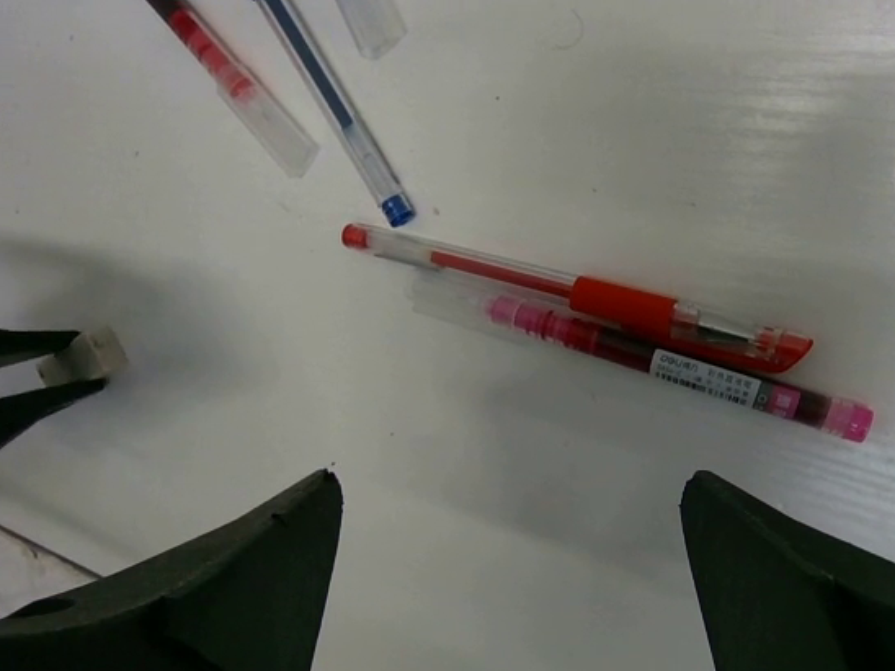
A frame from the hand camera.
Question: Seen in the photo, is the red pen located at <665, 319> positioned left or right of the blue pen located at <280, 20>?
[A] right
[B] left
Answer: A

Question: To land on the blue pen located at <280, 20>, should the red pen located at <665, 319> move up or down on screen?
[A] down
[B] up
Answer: B

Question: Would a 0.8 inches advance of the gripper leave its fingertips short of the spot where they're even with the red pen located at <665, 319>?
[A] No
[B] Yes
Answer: B

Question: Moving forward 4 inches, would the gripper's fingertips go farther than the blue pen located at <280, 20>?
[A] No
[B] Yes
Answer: A

